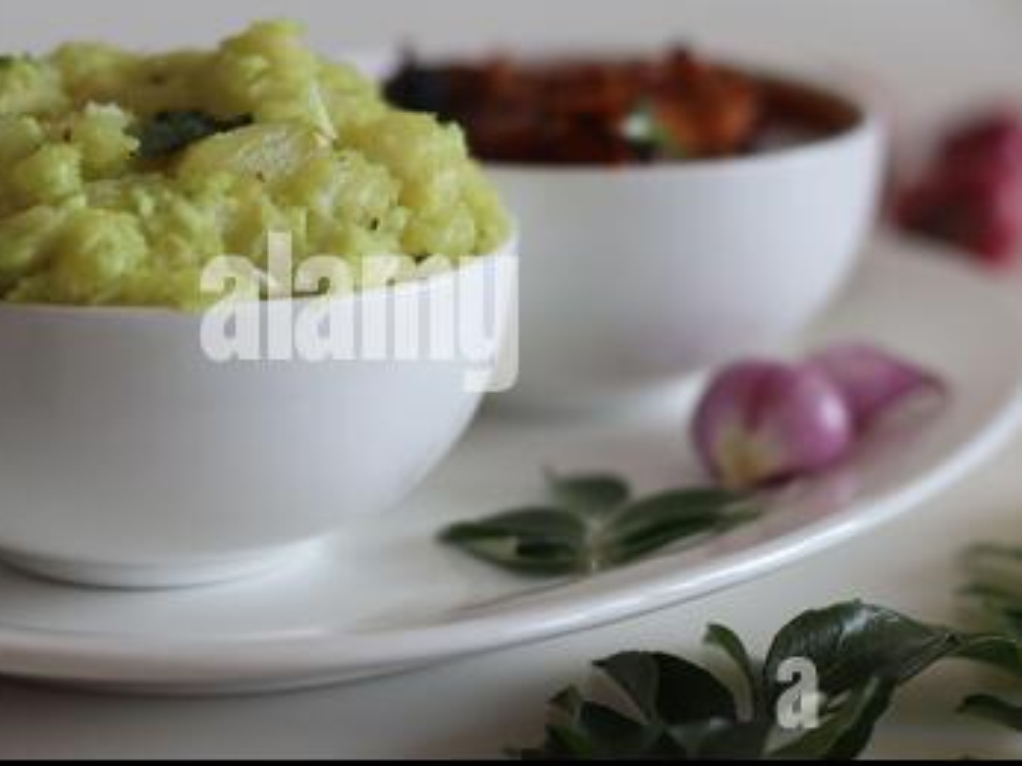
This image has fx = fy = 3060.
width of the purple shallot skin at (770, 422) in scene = 30mm
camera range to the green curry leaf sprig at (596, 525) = 545mm
